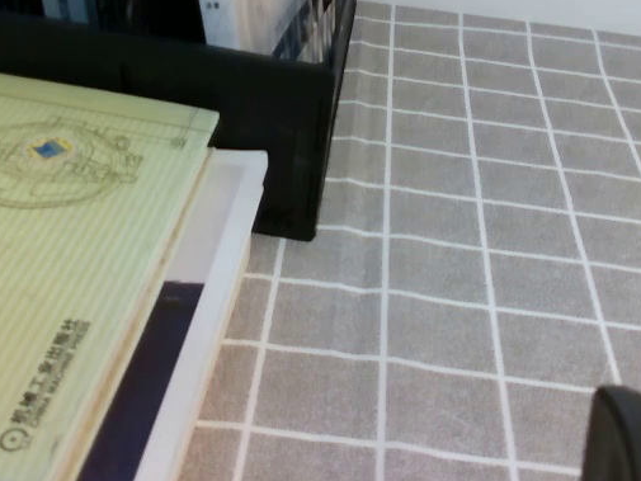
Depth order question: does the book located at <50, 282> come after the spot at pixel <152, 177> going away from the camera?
no
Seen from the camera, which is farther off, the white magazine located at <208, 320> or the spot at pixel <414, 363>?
the spot at pixel <414, 363>
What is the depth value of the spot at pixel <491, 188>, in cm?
The spot at pixel <491, 188> sits about 41.5 cm away.
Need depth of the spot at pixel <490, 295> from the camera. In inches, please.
13.9 in or so.
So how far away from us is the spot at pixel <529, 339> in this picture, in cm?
About 33.4 cm from the camera.
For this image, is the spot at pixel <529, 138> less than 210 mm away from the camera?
no
